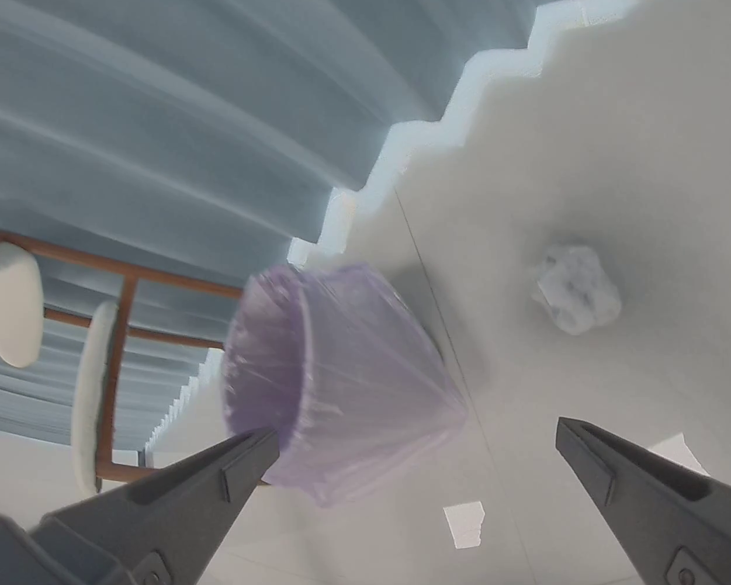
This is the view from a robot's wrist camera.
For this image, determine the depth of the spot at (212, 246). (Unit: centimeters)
70.2

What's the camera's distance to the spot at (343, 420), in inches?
9.9

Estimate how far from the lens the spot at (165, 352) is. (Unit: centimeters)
105.1

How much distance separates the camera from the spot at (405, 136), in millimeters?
599

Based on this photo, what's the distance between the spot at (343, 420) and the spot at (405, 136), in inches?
22.6

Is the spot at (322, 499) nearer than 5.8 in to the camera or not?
No

